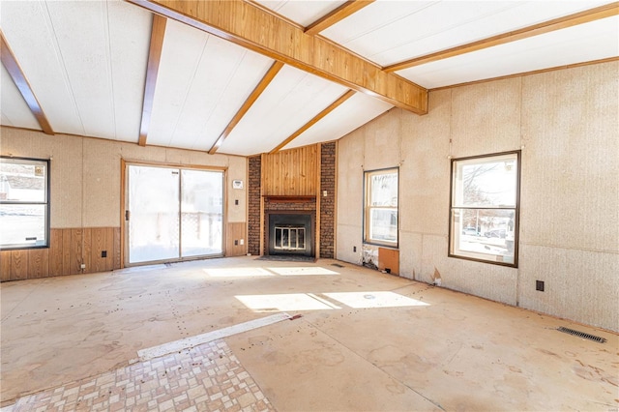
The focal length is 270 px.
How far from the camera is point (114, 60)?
2928mm

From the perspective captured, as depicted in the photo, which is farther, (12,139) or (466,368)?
(12,139)

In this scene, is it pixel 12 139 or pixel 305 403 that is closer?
pixel 305 403

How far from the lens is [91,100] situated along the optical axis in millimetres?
3668

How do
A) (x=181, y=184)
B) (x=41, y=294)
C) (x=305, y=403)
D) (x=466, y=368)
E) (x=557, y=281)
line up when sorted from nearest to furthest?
(x=305, y=403), (x=466, y=368), (x=557, y=281), (x=41, y=294), (x=181, y=184)

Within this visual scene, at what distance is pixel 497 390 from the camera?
1.96 metres

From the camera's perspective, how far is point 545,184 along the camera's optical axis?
332 centimetres

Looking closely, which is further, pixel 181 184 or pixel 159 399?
pixel 181 184

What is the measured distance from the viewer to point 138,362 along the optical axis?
2.26 meters

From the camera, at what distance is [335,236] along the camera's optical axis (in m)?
6.39

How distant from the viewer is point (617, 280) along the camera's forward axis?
9.35 ft

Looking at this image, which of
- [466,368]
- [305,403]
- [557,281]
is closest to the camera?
[305,403]

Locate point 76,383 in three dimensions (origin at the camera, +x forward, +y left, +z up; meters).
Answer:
(1.99, 1.71, -1.31)

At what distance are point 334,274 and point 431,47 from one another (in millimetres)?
3809

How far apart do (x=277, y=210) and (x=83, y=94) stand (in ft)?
13.3

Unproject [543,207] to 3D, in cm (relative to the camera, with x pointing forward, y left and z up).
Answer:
(334, -289, -2)

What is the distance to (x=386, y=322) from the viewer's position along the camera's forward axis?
3057mm

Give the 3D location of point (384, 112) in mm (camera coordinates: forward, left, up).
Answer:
(5246, -1457, 1814)

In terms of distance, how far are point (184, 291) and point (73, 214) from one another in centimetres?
274

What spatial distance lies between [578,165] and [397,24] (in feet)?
8.61

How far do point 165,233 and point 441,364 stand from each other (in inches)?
217

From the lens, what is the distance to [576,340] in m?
2.68

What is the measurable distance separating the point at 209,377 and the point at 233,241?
468 cm
